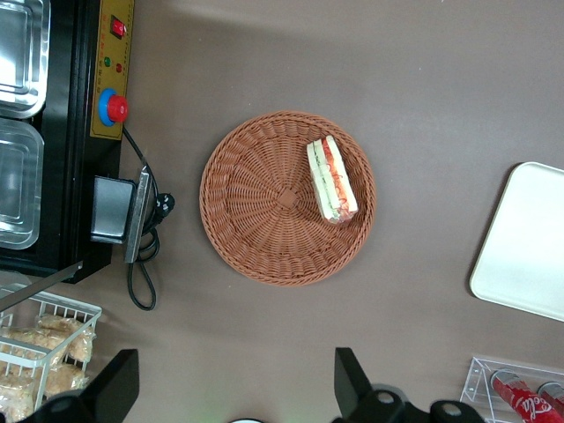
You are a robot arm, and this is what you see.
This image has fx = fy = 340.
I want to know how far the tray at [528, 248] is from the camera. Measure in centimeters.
The tray at [528, 248] sits about 62.7 centimeters away.

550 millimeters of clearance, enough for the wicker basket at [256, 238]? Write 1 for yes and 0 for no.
1

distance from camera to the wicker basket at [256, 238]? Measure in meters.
It's about 0.613 meters away.

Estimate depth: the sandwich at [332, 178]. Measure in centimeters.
Roughly 51.7 centimeters from the viewpoint.

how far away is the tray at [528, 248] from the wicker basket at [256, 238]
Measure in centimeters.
roughly 50.2 centimeters

